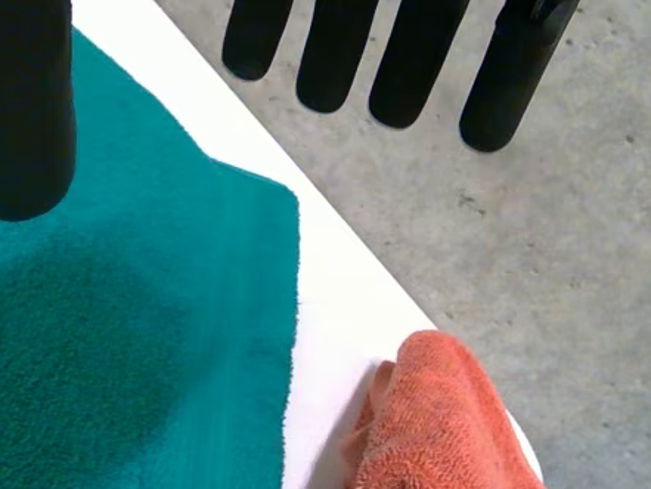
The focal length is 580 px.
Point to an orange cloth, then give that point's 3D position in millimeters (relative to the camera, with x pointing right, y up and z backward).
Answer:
(445, 469), at (43, -82, -224)

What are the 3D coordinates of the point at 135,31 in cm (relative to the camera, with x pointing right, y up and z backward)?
(-16.8, 18.8, -48.8)

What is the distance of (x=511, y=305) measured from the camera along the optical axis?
22.94 inches

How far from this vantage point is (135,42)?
1.558 ft

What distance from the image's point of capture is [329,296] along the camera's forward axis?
44.6cm

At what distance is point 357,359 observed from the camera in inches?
16.35

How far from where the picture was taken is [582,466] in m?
0.612

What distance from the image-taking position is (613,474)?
23.86 inches

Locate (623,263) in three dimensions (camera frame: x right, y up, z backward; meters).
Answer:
(0.265, -0.016, -0.545)

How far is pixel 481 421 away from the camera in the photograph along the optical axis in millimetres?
309

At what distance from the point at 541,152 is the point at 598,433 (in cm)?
28.0

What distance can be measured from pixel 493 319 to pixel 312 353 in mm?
279

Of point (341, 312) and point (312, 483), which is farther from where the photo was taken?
point (341, 312)

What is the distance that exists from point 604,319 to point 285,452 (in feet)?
1.272

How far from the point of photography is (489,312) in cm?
59.0

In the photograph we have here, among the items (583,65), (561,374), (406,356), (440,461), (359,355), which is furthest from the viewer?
(561,374)

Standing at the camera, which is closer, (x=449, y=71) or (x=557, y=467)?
(x=449, y=71)

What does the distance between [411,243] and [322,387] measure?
10.39 inches
